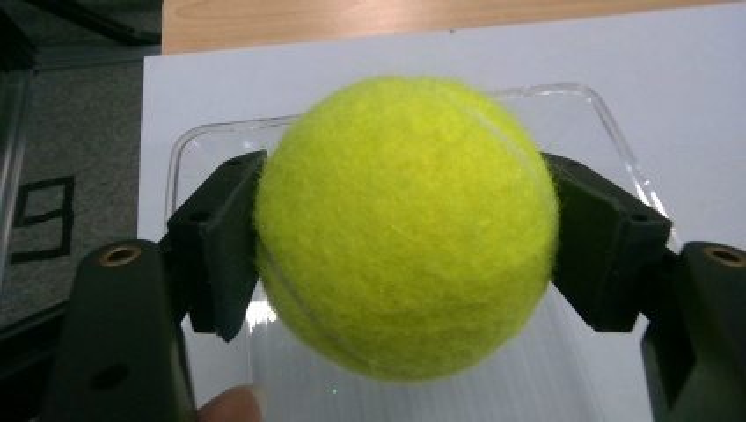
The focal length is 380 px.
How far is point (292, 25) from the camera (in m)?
0.288
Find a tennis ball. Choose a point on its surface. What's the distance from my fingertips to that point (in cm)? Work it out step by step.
Where the fingertips would meet: at (389, 194), depth ≈ 10.8 cm
Tennis ball: at (405, 208), depth ≈ 7.3 cm
Ahead = object depth − fingertip depth = 7.3 − 10.8 = -3.5 cm
Right of the fingertips ≈ 0.2 cm
Down from the fingertips ≈ 0.4 cm
Total distance = √(ahead² + right² + down²) = √((-3.5)² + 0.2² + 0.4²) = 3.5 cm
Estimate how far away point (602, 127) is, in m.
0.144
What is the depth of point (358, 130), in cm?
8.0
